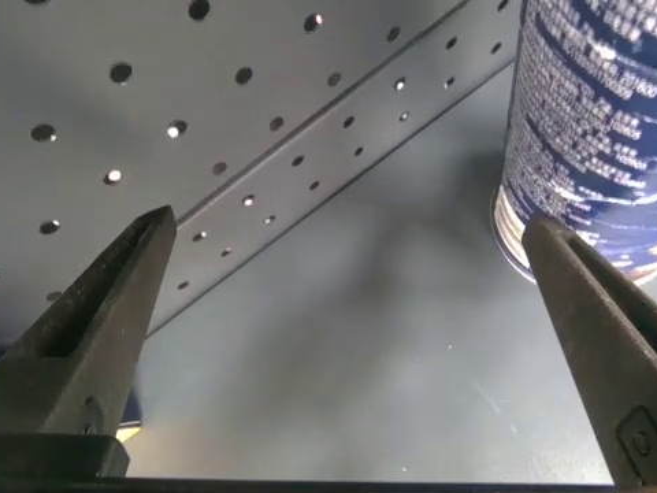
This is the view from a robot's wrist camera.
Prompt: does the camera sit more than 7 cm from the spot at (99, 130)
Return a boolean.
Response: True

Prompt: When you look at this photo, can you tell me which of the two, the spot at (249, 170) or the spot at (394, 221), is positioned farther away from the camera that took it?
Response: Farther: the spot at (394, 221)

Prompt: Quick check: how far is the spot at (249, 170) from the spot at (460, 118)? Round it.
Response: Roughly 10 cm in a straight line.

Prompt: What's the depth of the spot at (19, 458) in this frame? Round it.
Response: I'd say 6 cm.

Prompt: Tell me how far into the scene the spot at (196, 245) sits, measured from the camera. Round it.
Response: The depth is 17 cm.

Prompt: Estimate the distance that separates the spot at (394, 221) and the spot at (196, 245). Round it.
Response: Around 9 cm, point to point.

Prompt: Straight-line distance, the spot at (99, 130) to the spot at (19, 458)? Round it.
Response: I get 8 cm.

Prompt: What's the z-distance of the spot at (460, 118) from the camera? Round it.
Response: Estimated at 21 cm.

